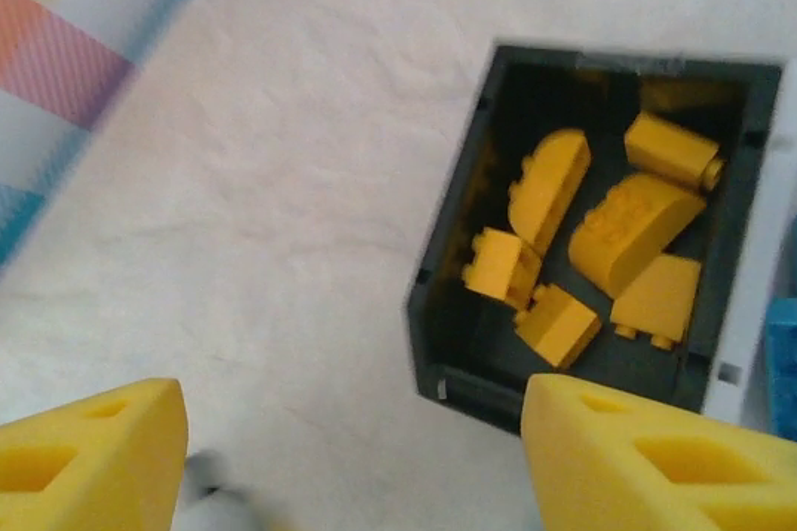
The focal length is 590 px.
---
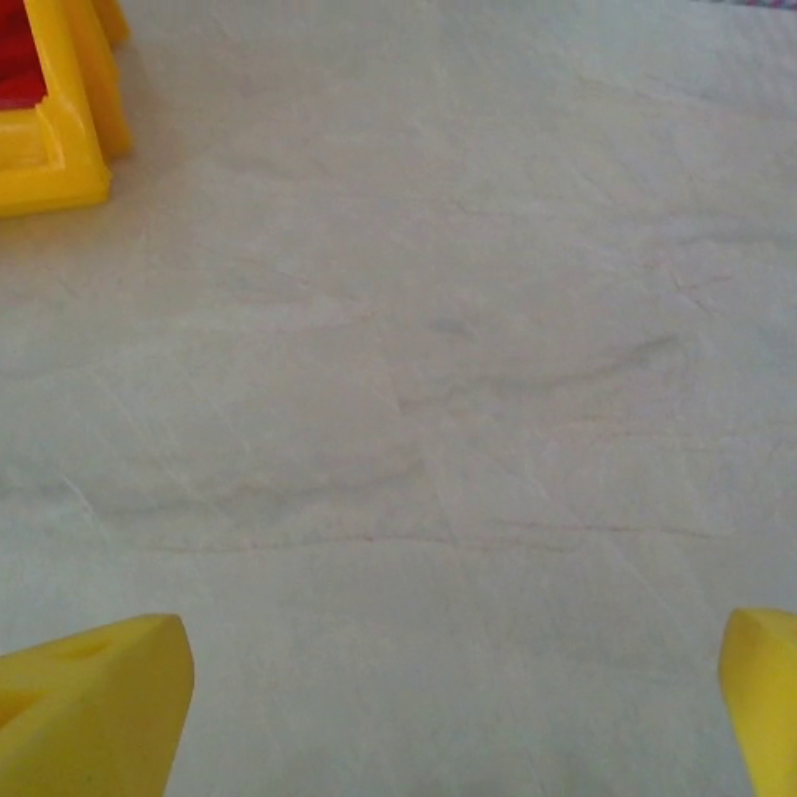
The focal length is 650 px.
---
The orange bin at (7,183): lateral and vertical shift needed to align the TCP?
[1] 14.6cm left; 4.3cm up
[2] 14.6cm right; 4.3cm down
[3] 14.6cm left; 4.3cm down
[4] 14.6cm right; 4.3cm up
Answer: [1]
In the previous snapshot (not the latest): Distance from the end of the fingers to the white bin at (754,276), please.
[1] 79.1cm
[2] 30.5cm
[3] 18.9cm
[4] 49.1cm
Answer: [3]
